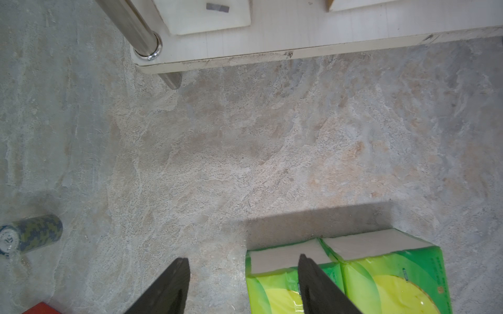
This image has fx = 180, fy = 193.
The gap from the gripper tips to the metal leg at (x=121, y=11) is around 192 millimeters.
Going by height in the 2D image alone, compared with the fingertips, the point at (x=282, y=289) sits lower.
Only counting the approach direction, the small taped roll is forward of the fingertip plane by 105 millimeters.
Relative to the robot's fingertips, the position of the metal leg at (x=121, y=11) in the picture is higher.
